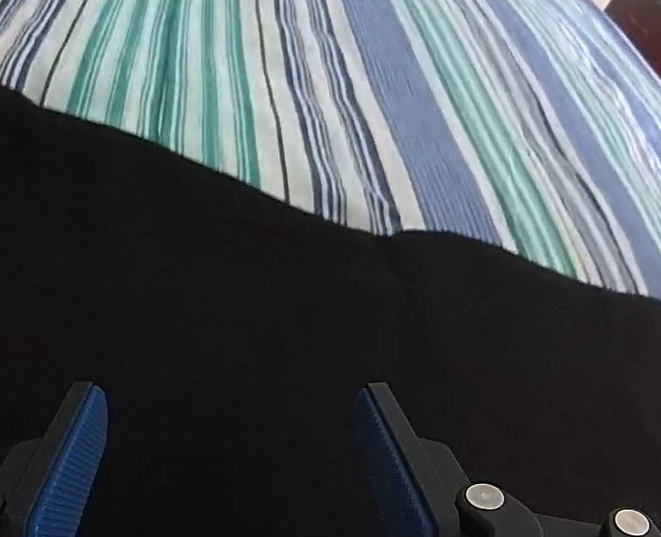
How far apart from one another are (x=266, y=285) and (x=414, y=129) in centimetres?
17.7

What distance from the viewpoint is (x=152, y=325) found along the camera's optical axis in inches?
6.96

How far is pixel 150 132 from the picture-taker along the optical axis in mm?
235

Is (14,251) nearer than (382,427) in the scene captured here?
No

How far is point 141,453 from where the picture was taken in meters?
0.150

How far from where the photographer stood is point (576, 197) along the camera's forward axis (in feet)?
1.233

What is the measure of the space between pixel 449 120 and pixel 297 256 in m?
0.194

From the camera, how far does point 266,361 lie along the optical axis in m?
0.186

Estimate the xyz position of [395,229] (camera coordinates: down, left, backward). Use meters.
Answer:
(-0.019, -0.033, -0.263)

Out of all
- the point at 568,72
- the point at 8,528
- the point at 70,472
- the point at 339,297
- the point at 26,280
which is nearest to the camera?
the point at 8,528

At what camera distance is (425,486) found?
8.4 centimetres

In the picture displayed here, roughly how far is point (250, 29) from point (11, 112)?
0.194 m

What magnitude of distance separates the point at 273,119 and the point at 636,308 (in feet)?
0.859

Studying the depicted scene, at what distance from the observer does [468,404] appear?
210 mm

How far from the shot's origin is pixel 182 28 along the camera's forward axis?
30.5cm

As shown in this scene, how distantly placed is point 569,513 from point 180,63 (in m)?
0.305

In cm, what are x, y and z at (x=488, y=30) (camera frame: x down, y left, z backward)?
(-24.1, -17.3, -49.2)

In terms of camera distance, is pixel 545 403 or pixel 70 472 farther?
pixel 545 403

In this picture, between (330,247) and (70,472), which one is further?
(330,247)

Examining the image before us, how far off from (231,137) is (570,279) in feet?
0.674

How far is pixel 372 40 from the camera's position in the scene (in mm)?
382

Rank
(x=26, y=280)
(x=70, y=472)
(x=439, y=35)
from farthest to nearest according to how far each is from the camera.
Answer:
(x=439, y=35), (x=26, y=280), (x=70, y=472)

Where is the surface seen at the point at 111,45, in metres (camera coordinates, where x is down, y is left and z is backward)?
(-0.128, 0.120, -0.263)
